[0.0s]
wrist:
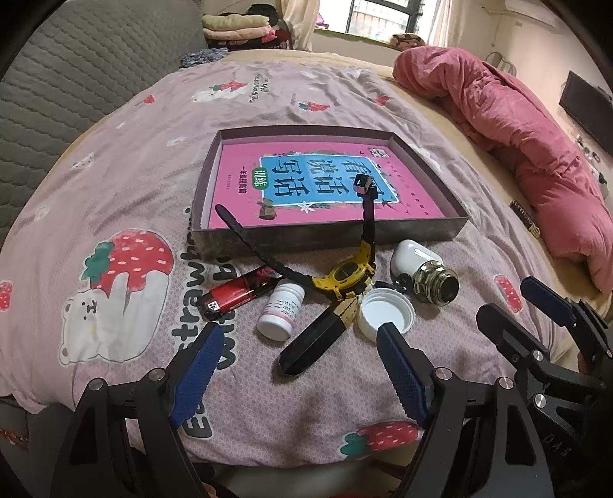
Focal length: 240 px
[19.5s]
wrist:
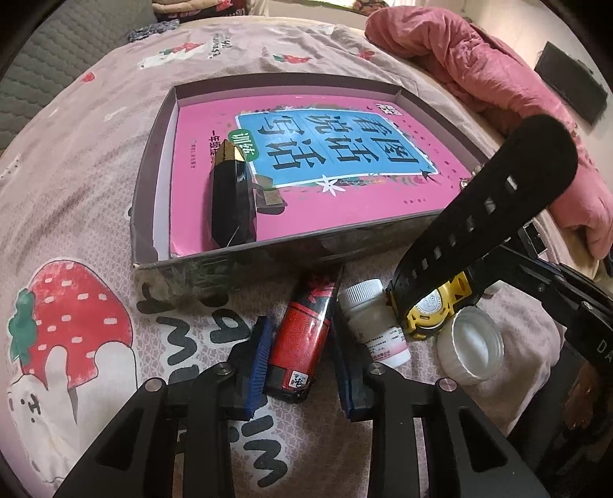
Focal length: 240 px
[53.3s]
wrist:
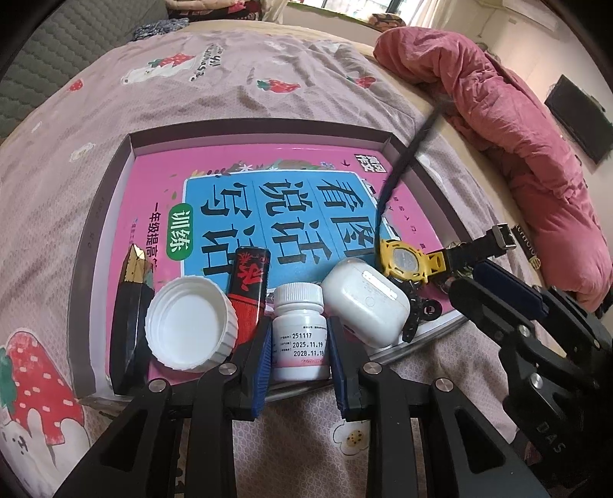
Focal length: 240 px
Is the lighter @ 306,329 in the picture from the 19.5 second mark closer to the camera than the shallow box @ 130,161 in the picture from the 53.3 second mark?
yes
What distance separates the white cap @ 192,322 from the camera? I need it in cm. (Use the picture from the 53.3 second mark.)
roughly 10.7 cm
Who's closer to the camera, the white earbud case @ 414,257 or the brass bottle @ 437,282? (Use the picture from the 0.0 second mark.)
the brass bottle
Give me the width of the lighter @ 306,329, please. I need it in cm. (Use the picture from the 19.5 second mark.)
roughly 2.3 cm
